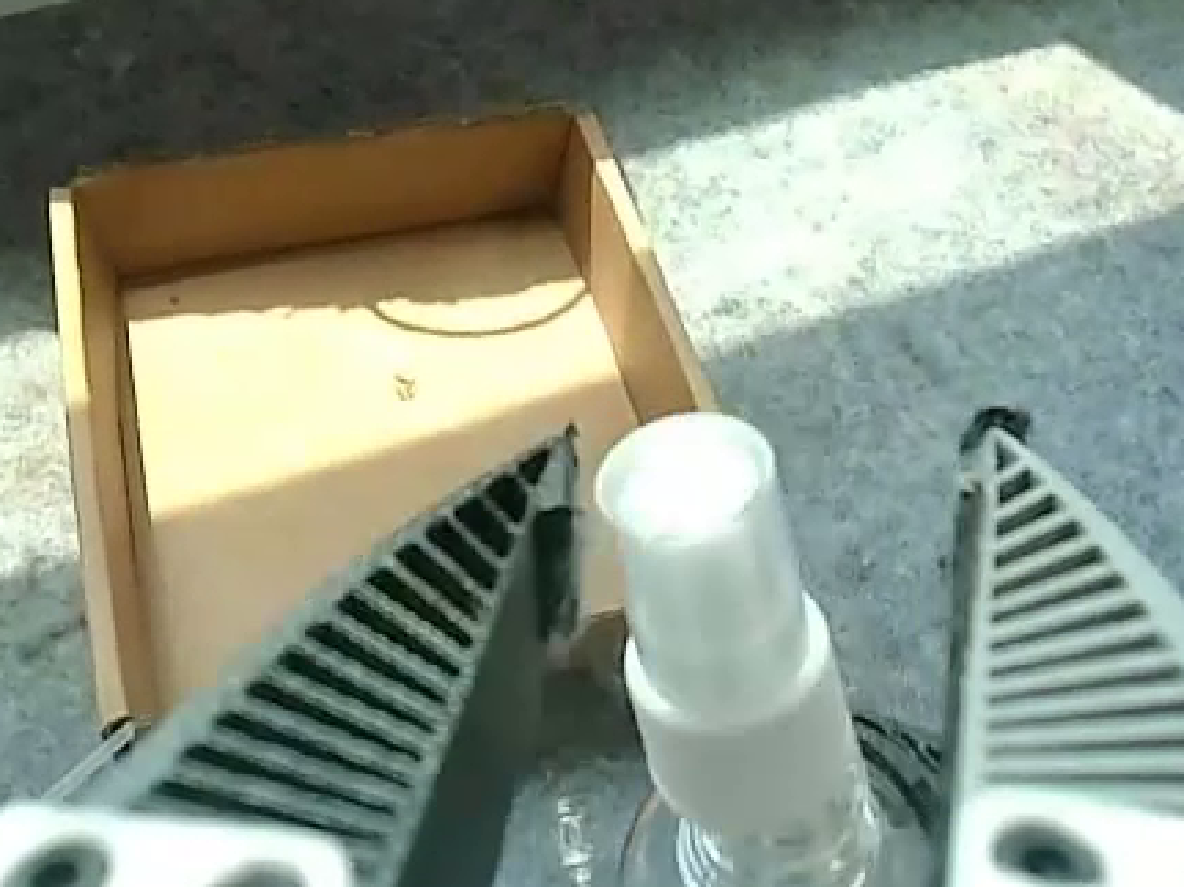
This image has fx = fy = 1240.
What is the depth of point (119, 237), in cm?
35.1
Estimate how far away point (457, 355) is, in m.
0.364
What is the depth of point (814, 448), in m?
0.364
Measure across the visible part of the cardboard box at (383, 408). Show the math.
Actual size ~ 15.2 cm
Edges: (71, 453), (697, 364)
Size in the image = sqrt((697 - 71)**2 + (453 - 364)**2) = 632 px
